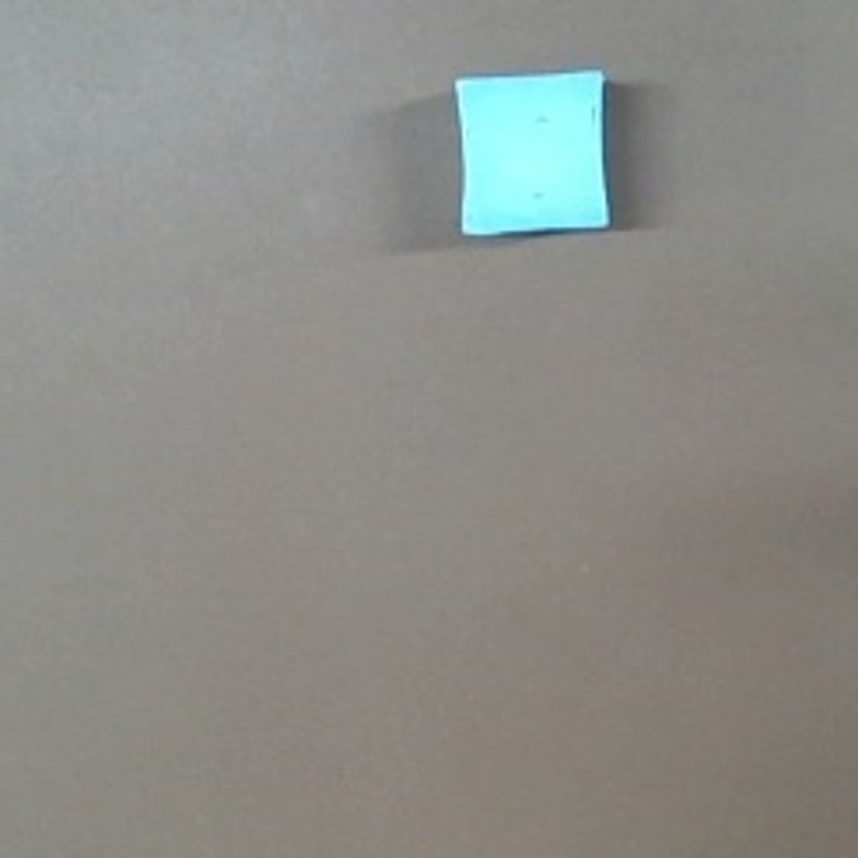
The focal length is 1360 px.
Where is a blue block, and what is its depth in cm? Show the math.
Position in the image: (534, 166)
Endpoints: (530, 78), (537, 228)
Size in pixels = √((537 − 530)² + (228 − 78)²) = 150 px
Physical size ≈ 6.2 cm
Depth = focal length × physical size ÷ size in pixels = 1360 × 6.2 ÷ 150 = 56.2 cm
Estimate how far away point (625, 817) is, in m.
0.666
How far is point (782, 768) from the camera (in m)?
0.655
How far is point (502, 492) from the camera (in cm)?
63.3
